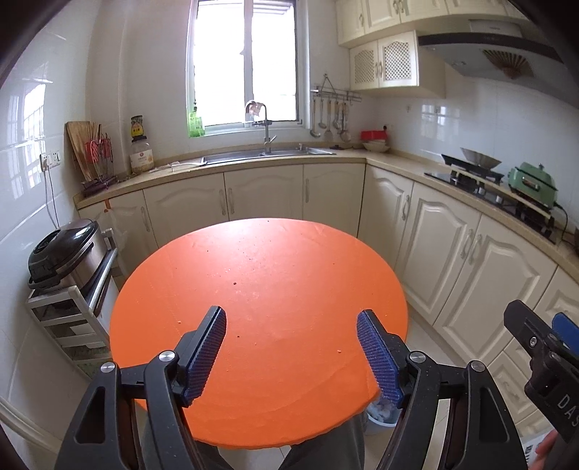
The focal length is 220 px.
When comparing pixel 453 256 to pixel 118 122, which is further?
pixel 118 122

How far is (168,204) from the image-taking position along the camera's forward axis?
110.0 cm

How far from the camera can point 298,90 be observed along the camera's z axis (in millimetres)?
1509

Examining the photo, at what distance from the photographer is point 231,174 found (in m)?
1.156

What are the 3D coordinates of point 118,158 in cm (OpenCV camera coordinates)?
(-123.7, -68.2, 115.3)

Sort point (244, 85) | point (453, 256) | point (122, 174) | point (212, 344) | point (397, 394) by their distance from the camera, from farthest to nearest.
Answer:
point (244, 85) > point (122, 174) > point (453, 256) > point (212, 344) > point (397, 394)

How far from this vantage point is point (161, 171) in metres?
1.146

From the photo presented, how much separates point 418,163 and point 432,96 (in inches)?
19.77

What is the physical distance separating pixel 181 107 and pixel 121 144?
1.721ft

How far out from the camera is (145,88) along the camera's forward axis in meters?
1.053

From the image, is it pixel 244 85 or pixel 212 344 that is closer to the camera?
pixel 212 344

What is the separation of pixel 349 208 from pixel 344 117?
2.890ft

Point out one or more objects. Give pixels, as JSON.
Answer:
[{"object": "rack", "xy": [76, 296]}, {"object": "sink", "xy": [274, 153]}, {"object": "bin", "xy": [382, 416]}, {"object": "round orange table", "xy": [261, 289]}]

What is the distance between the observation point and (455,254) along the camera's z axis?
2.721 ft

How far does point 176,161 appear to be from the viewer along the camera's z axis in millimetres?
1440

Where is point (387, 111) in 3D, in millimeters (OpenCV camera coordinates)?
(822, -1193, 1485)

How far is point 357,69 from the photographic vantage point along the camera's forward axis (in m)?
1.290

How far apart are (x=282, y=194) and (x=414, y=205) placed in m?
0.769
